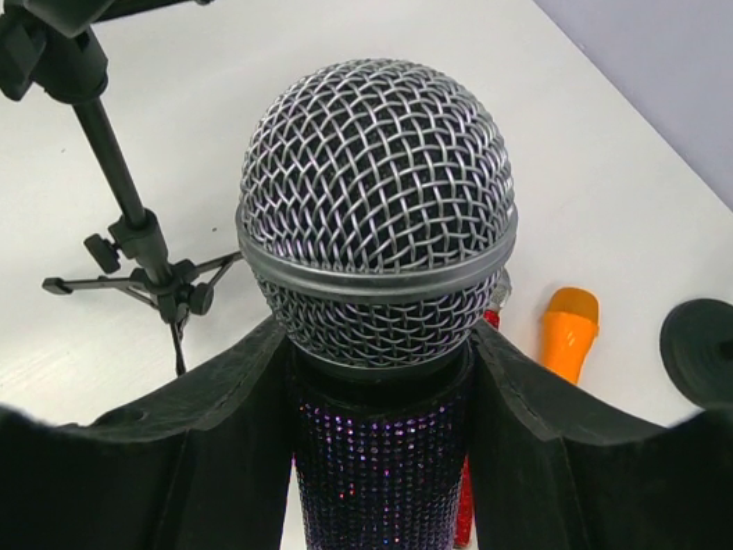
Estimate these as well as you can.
Judge whether the spot at (250,546) lies more than 20 centimeters away from the camera.
(A) Yes (B) No

(B)

Quick one: depth of the spot at (10,38)?
(A) 15.8 centimeters (B) 25.9 centimeters

(A)

Need the camera-distance difference: the spot at (625,174) minus the spot at (260,403).
(A) 23.6 centimeters (B) 46.6 centimeters

(B)

Measured from the camera, is the spot at (497,106) farther than the spot at (518,389)?
(A) No (B) Yes

(B)

